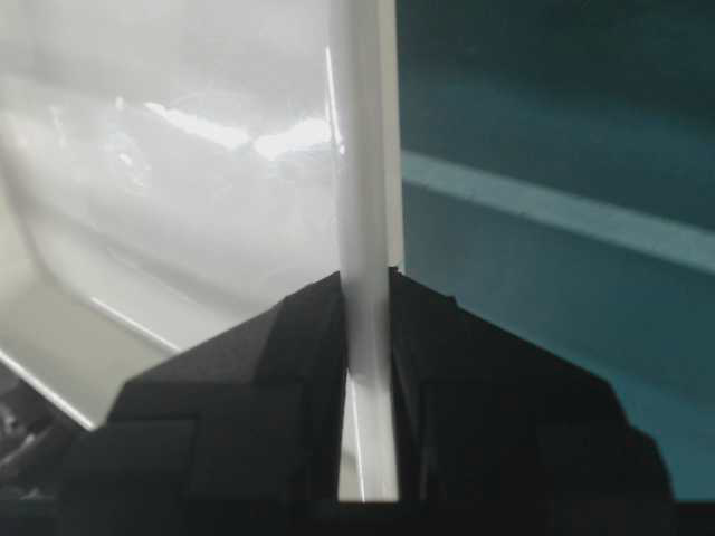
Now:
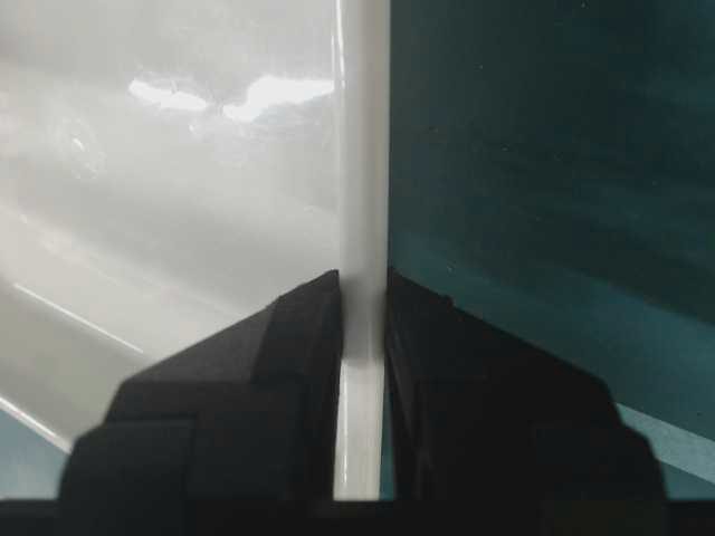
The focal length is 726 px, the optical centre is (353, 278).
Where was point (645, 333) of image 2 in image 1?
out of view
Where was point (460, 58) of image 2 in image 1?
out of view
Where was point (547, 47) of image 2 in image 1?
out of view
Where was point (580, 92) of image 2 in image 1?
out of view
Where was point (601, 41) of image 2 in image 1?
out of view
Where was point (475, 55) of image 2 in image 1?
out of view
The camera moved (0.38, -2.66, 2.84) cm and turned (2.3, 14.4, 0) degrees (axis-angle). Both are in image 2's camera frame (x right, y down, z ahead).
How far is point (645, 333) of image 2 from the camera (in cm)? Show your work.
Same point in image 1: out of view, so can't triangulate
Depth by eye ≈ 14.7 cm
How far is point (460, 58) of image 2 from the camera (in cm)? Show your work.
Same point in image 1: out of view, so can't triangulate
Depth by eye ≈ 14.3 cm
